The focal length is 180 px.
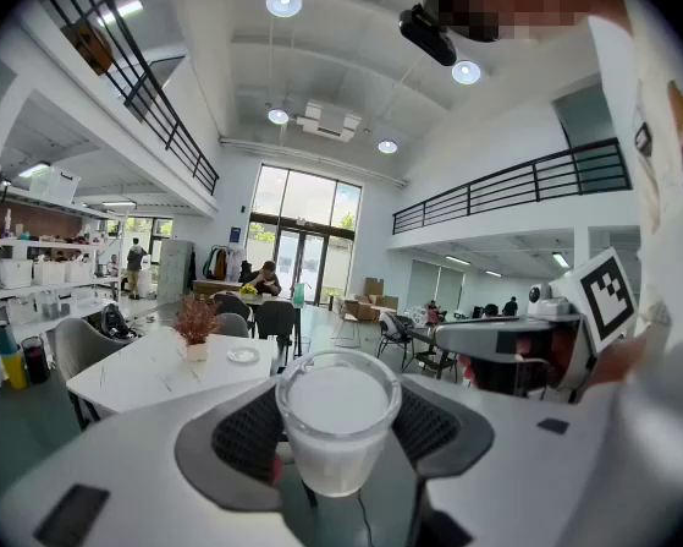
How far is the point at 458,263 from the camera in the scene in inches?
288.57

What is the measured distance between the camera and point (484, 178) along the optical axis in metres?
3.111

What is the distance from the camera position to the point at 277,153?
506.1 centimetres

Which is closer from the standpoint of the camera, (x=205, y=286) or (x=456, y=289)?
(x=205, y=286)

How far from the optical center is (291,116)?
4.163 m

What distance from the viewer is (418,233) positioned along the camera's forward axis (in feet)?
16.050

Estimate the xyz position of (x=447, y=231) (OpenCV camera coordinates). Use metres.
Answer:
(2.453, -0.978, 3.915)

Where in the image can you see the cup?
(335,401)

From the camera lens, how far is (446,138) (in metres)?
4.096

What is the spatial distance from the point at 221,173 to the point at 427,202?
619.2 centimetres

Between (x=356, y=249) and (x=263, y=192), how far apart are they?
11.458 feet

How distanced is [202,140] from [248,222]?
261.0 cm

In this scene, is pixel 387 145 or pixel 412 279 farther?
pixel 412 279

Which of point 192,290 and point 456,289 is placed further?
point 456,289

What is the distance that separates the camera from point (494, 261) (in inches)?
214.00

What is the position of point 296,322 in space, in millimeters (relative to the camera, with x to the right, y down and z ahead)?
(-552, 597, 2159)

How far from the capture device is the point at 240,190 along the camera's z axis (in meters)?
4.966

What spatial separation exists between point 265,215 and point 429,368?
18.712ft
